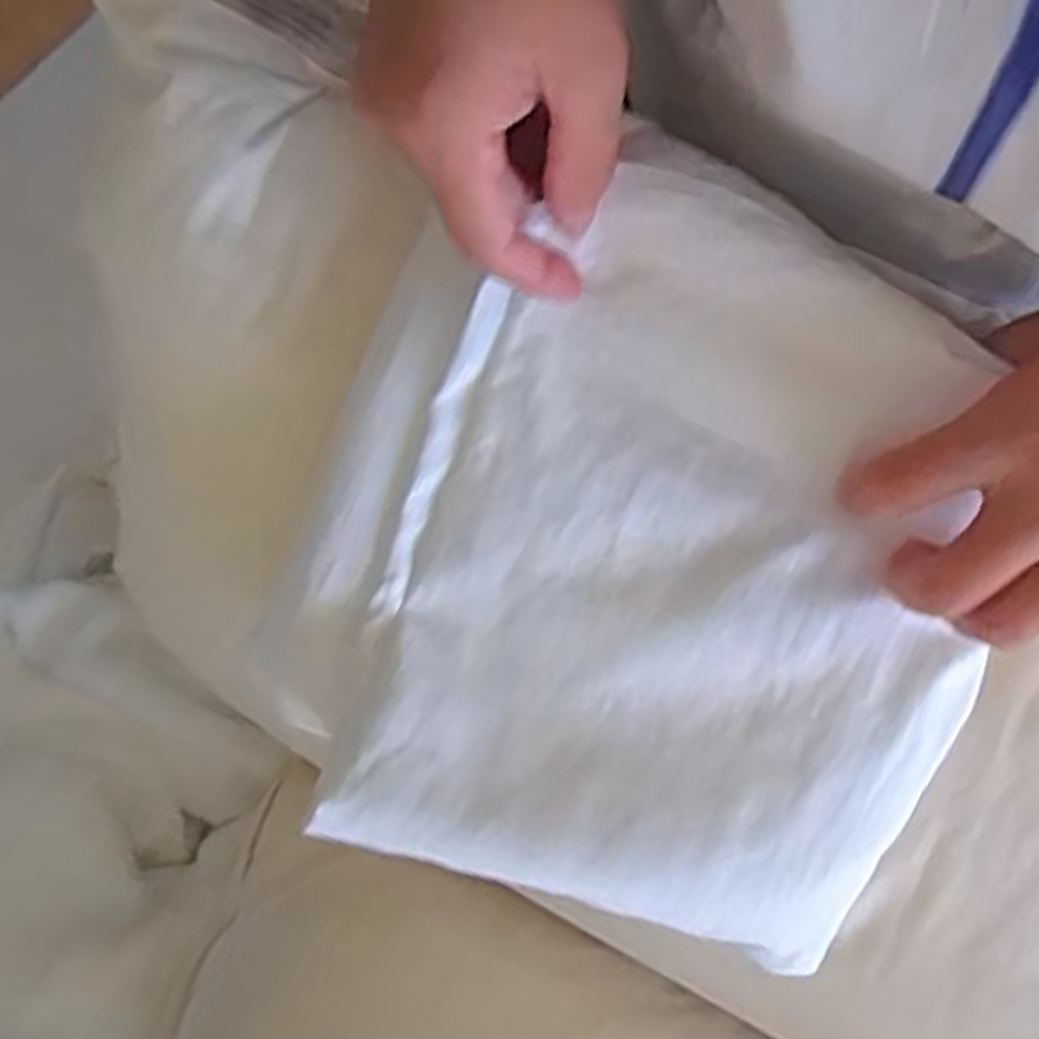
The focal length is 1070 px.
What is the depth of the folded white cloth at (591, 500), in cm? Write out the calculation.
Opposite edges: (727, 164), (472, 875)
True size ≈ 23.3 cm
Size in the image = √((727 - 472)² + (875 - 164)²) = 755 px
Distance = focal length · true size / size in the image = 1070 · 23.3 / 755 = 33.0 cm
